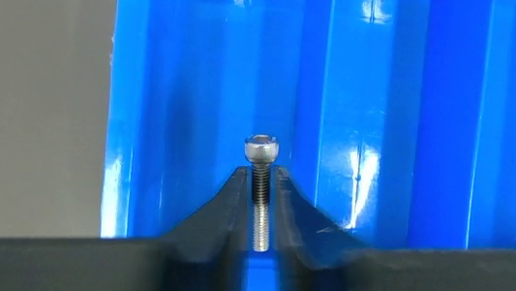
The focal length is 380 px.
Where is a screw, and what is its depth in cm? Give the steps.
Pixel: (259, 145)
Endpoints: (261, 135), (261, 251)
Size in the image = 251 − 135 = 116 px
Physical size ≈ 4.2 cm
Depth = focal length × physical size / size in the image = 380 × 4.2 / 116 = 13.8 cm
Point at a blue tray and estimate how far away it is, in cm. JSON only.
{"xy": [379, 31], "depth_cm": 23.8}
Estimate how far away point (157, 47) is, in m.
0.178
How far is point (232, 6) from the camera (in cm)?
22.8
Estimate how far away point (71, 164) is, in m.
0.225
